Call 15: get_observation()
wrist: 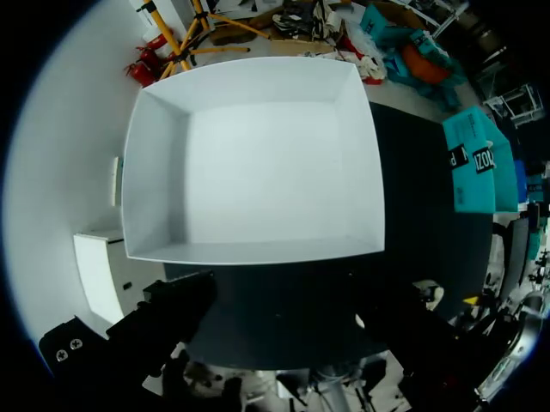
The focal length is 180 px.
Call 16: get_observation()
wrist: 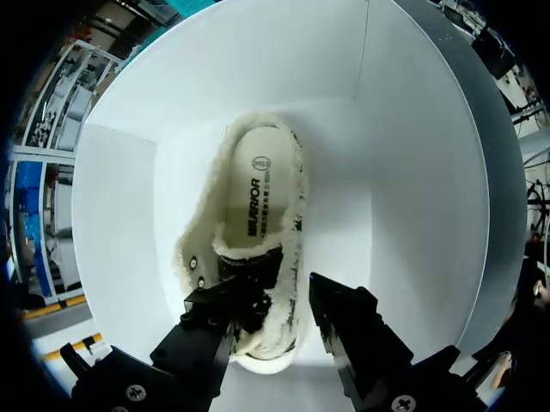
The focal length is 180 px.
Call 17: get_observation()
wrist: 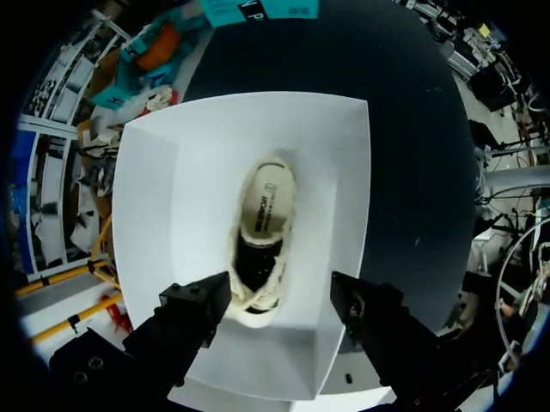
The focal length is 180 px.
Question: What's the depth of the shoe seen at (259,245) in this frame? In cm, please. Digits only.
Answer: 21.3

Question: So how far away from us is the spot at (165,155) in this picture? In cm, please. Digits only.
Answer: 26.2

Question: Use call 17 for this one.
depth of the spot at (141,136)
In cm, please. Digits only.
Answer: 19.2

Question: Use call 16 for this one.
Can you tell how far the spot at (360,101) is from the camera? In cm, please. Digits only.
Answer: 13.7

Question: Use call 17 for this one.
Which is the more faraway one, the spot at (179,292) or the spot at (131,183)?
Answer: spot at (131,183)

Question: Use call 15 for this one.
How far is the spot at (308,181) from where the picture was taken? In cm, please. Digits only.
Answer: 34.4

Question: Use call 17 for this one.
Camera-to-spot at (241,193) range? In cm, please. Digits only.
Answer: 24.0

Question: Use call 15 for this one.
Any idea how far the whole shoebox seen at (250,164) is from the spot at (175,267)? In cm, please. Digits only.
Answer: 27.9

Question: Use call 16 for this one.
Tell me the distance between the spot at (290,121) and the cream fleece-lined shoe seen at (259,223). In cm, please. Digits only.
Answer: 11.1

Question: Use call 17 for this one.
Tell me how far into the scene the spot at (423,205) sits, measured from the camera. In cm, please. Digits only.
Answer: 25.5

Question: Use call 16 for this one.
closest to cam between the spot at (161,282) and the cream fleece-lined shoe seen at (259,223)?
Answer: cream fleece-lined shoe seen at (259,223)

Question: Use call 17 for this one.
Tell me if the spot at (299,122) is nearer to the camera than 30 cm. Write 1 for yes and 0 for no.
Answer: 1

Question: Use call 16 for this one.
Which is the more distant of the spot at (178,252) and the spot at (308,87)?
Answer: spot at (308,87)

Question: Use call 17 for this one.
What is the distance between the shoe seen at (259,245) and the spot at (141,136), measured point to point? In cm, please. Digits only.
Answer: 23.5

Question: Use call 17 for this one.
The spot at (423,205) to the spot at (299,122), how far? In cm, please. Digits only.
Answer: 26.3

